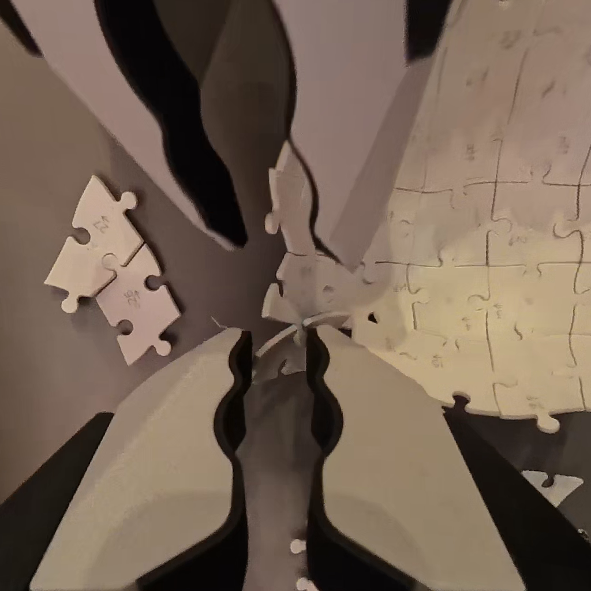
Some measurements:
the spot at <319, 54> distance from lens (millimetres):
79
direct distance the spot at <254, 134>–the spot at <156, 84> (millimetres):
66
the spot at <273, 582> depth from viewpoint (millimetres):
185
the spot at <254, 134> depth estimate (millimetres):
165
the spot at <85, 557> distance from viewpoint (millimetres):
60
depth at the spot at <156, 84> (millimetres):
101
